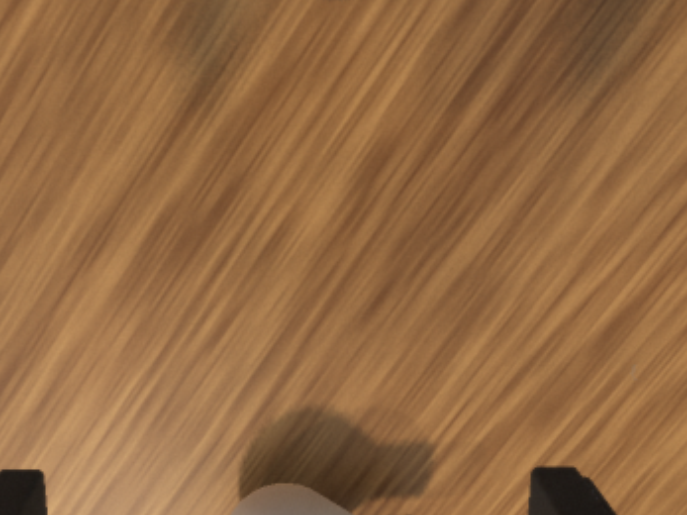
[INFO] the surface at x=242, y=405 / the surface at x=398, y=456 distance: 4.4 centimeters
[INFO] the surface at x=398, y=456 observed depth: 21.6 centimeters
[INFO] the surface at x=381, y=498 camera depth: 21.8 centimeters
